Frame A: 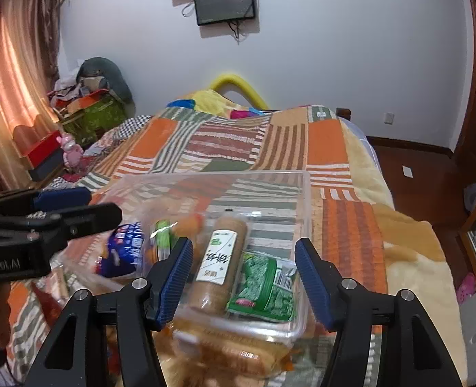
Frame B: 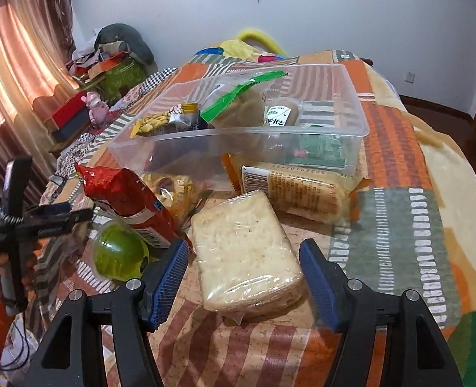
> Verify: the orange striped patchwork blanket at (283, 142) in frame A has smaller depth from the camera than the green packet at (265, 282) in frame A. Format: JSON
{"value": false}
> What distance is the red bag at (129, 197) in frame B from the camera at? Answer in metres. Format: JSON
{"value_m": 0.117}
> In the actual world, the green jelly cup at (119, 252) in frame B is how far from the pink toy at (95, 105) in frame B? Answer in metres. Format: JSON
{"value_m": 1.134}
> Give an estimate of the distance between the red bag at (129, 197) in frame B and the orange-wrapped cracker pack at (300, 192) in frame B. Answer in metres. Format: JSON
{"value_m": 0.109}
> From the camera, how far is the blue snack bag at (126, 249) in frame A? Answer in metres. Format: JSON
{"value_m": 0.198}
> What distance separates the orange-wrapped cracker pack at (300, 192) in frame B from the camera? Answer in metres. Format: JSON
{"value_m": 0.136}
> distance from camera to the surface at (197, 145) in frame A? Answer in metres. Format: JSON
{"value_m": 0.557}
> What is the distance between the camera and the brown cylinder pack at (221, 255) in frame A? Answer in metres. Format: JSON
{"value_m": 0.191}
